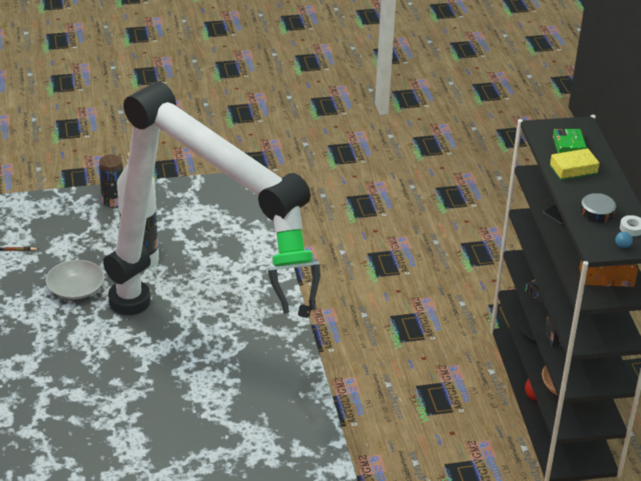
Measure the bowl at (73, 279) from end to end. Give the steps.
True span: about 13.6 cm
Edges: (46, 279), (103, 279)
Span in pixels = 103 - 46 = 57 px
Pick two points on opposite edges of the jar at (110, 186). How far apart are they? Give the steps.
True span: about 13.5 cm
Edges: (110, 155), (110, 206)
Span in pixels = 206 - 155 = 51 px
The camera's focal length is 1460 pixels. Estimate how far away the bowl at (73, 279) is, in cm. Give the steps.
Distance from the camera = focal length * true span / span in pixels = 1460 * 13.6 / 57 = 348.4 cm
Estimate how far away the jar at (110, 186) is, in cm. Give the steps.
Distance from the camera = focal length * true span / span in pixels = 1460 * 13.5 / 51 = 386.5 cm
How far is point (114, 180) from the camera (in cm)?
367.2
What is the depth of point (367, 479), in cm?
396.3
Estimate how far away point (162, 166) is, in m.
5.093
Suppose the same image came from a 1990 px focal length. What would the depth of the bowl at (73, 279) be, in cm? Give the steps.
Distance from the camera = focal length * true span / span in pixels = 1990 * 13.6 / 57 = 474.8 cm
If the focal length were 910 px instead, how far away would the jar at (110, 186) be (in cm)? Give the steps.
Distance from the camera = focal length * true span / span in pixels = 910 * 13.5 / 51 = 240.9 cm
